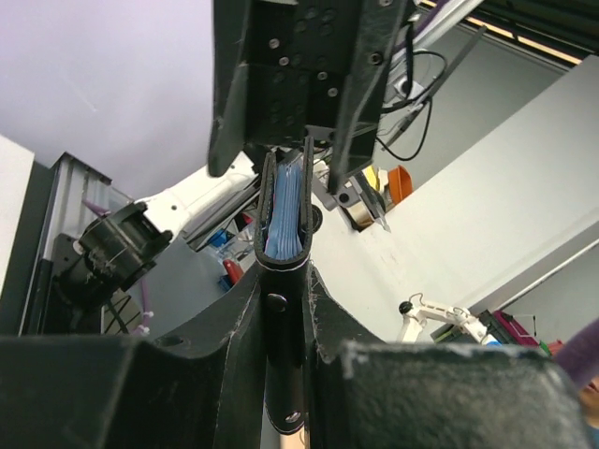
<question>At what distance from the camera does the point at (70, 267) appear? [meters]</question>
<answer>0.449 m</answer>
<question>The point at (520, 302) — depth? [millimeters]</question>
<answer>2142 mm</answer>
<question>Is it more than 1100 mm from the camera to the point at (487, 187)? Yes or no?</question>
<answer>Yes</answer>
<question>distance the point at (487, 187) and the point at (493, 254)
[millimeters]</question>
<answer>484 mm</answer>
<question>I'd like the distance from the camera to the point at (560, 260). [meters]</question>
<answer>2.138 m</answer>
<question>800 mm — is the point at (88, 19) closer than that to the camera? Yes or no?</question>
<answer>Yes</answer>
